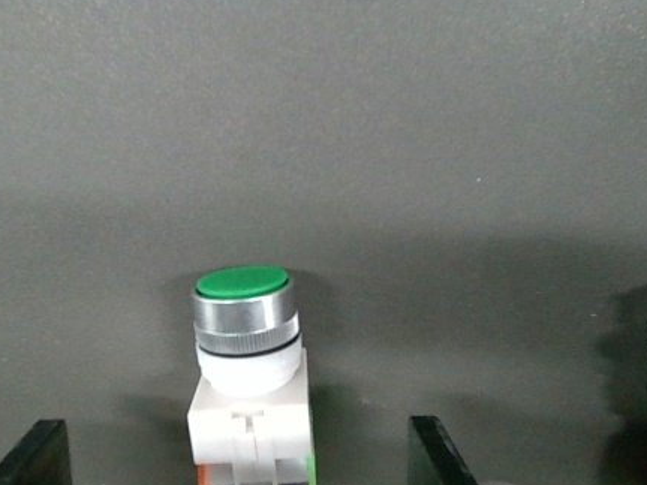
Query: I wonder if the surface at 288,418 is further away from the camera than the surface at 536,313. Reply YES or NO.
Result: NO
Query: Taking 63mm as the threshold, is the surface at 220,282 beyond it from the camera? Reply YES or NO.
Result: YES
Query: Using depth, how far is the surface at 190,244 from the surface at 643,63, in mm? Leave out the unit.
Result: 134
Query: Give the depth of the surface at 583,138 relative to the camera. Answer in mm. Leave out the unit.
Result: 166
Query: What's the depth of the surface at 117,313 in this frame, in mm? Leave out the unit.
Result: 171
Query: From this vantage point, how far off is the surface at 643,63, in mm? Leave out the unit.
Result: 162
Query: What is the distance between the camera and the surface at 190,244, in mm? Leave out the unit.
Result: 167
